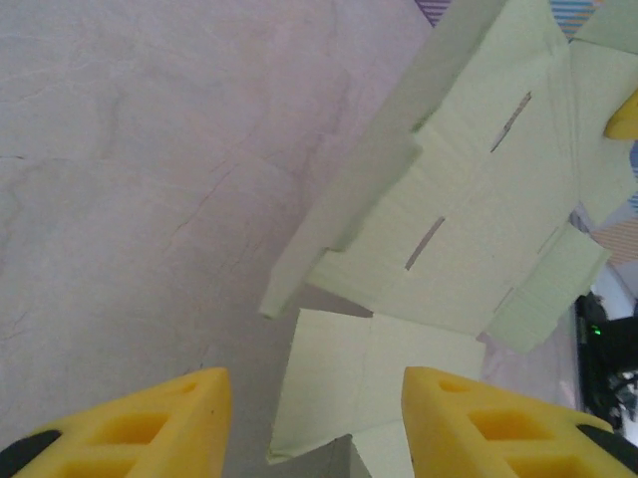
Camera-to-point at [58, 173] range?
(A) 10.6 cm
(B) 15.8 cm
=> (B)
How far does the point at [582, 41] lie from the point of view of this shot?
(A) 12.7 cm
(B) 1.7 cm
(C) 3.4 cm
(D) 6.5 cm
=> (A)
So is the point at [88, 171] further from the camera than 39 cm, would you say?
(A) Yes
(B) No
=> (B)
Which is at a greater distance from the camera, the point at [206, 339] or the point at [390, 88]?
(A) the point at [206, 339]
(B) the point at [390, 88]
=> (B)
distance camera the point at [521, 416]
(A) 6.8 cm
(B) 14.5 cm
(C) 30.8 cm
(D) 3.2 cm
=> (A)
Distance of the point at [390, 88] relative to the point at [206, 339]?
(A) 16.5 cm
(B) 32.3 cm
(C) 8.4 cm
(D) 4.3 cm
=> (B)
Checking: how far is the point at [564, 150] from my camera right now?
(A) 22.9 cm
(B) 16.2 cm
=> (B)
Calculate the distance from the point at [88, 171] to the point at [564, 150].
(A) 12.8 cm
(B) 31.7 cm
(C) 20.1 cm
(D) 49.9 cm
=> (C)
